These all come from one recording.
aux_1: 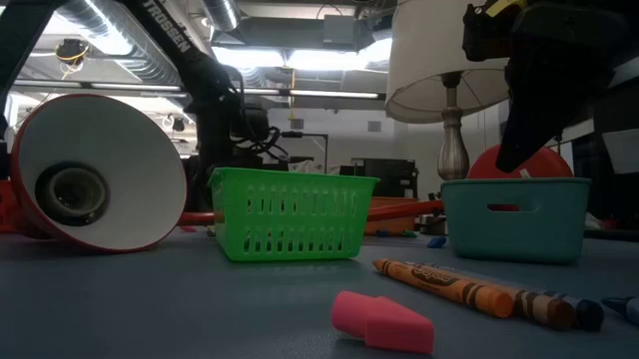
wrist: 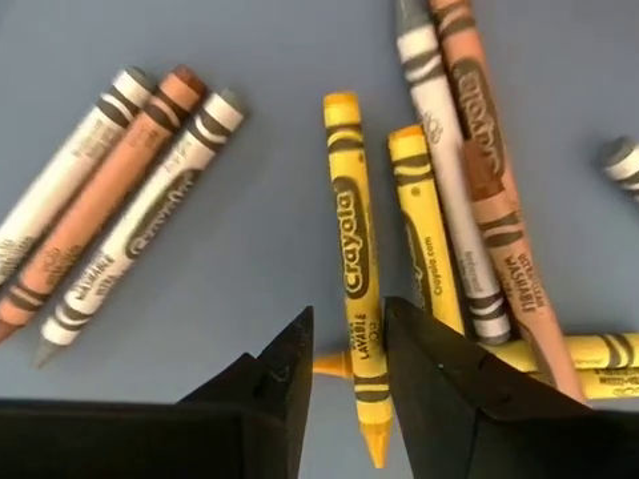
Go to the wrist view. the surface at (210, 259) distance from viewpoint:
0.112 m
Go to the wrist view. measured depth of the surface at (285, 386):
0.063 m
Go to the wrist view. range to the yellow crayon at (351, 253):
0.103 m
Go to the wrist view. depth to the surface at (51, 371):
0.116 m
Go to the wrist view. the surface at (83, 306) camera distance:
0.106 m
